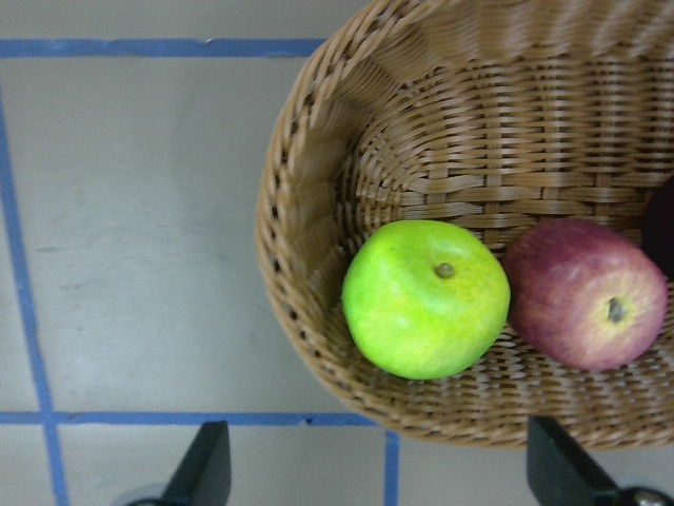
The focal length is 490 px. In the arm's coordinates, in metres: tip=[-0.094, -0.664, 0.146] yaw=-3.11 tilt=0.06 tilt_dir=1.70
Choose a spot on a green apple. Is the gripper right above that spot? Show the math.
Green apple: at (427, 290)
Going straight down, the gripper lands at: (362, 342)
Error right in the image ≈ 0.030 m
Error up in the image ≈ 0.027 m
Image right, in the arm's axes = (cos(yaw), sin(yaw)) = (cos(-3.11), sin(-3.11)) = (-1.000, -0.032)
Image up, in the arm's axes = (-sin(yaw), cos(yaw)) = (0.032, -1.000)
Move = error right × image right + error up × image up = 0.030 × (-1.000, -0.032) + 0.027 × (0.032, -1.000) = (-0.029, -0.028) m
Target = tip + move = (-0.094, -0.664) + (-0.029, -0.028) = (-0.123, -0.692) m
Length of the move = √((-0.029)² + (-0.028)²) = 0.040 m
Lined up (within 0.02 m)? 0.040 ≥ 0.02, so no
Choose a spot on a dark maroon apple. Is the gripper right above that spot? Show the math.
Dark maroon apple: at (588, 305)
Going straight down, the gripper lands at: (362, 342)
Error right in the image ≈ 0.108 m
Error up in the image ≈ 0.017 m
Image right, in the arm's axes = (cos(yaw), sin(yaw)) = (cos(-3.11), sin(-3.11)) = (-1.000, -0.032)
Image up, in the arm's axes = (-sin(yaw), cos(yaw)) = (0.032, -1.000)
Move = error right × image right + error up × image up = 0.108 × (-1.000, -0.032) + 0.017 × (0.032, -1.000) = (-0.107, -0.020) m
Target = tip + move = (-0.094, -0.664) + (-0.107, -0.020) = (-0.201, -0.684) m
Length of the move = √((-0.107)² + (-0.020)²) = 0.109 m
Lined up (within 0.02 m)? 0.109 ≥ 0.02, so no
